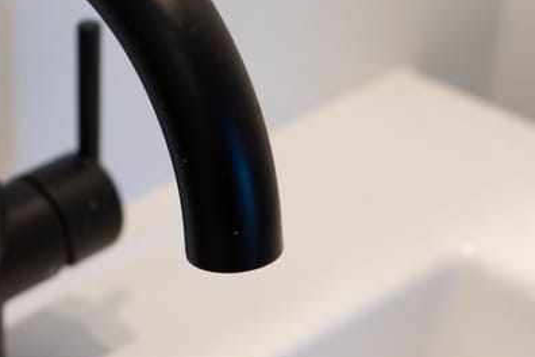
how big is the faucet lever handle lengthwise
(Unit: cm) Reply in plain English. Somewhere around 5.9 cm.
Measure the width of the faucet lever handle from the image. (Unit: cm) Reply in plain English. The faucet lever handle: about 0.8 cm.
